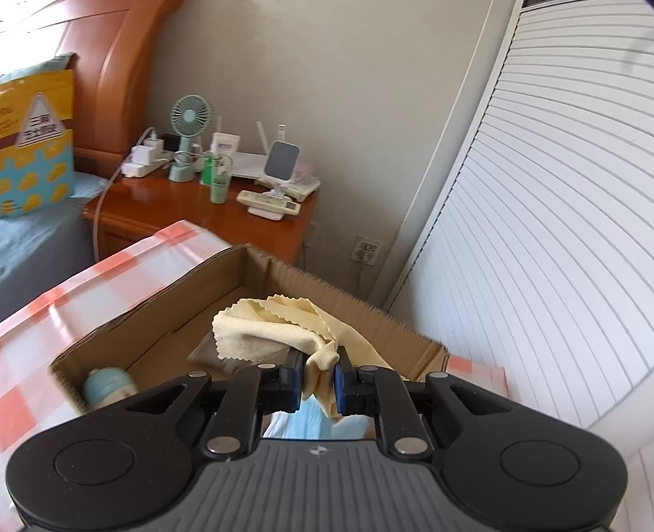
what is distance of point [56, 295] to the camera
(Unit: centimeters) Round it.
I'd say 28 centimeters.
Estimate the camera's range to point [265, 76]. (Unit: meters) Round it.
It's about 0.74 meters away.
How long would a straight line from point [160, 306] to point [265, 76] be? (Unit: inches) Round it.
About 29 inches, straight-line.
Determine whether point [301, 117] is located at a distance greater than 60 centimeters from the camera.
yes
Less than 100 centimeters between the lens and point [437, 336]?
yes
